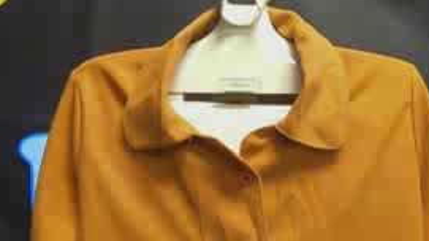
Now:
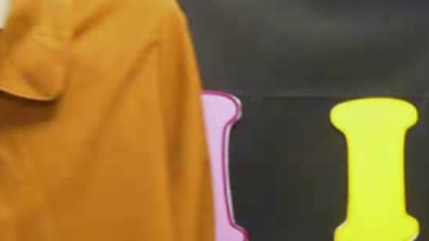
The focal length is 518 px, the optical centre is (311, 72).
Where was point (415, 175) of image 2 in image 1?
out of view
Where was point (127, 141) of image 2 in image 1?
[393, 179]
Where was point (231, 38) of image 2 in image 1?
hidden
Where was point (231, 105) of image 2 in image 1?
hidden
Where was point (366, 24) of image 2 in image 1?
out of view
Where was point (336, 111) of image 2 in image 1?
out of view
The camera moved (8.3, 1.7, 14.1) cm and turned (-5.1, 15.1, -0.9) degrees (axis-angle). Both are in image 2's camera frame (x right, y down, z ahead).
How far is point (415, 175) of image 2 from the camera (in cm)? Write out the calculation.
Match in image 1: out of view, so can't triangulate
Depth: about 95.4 cm
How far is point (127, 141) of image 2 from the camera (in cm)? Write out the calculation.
Match in image 1: (393, 179)
Lens distortion: too large to triangulate
Depth: about 36.9 cm
